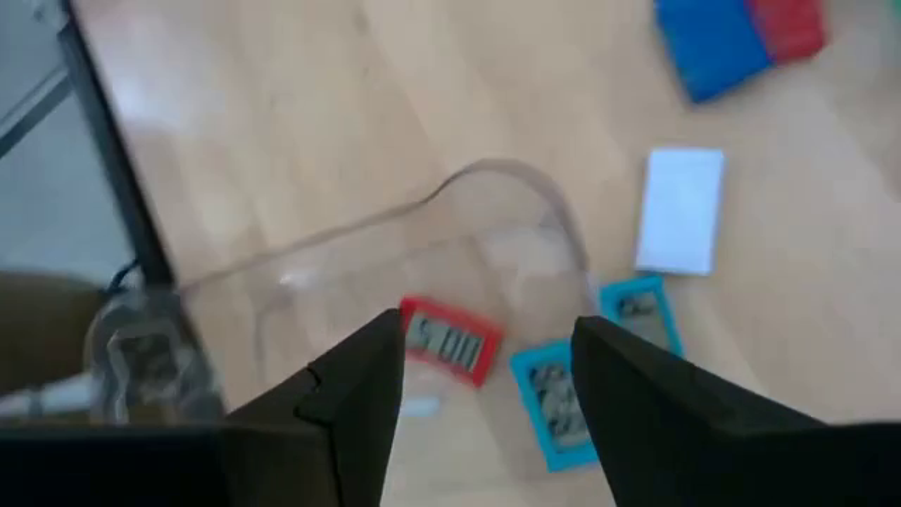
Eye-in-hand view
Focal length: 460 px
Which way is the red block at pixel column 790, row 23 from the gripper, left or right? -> right
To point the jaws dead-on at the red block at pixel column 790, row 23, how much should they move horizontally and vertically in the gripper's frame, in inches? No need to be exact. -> 6in to the right, then 3in up
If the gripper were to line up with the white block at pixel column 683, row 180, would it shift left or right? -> right
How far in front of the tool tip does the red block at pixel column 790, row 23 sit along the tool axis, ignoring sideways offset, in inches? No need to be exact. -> 6in
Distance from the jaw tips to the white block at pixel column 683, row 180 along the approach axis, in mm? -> 126mm
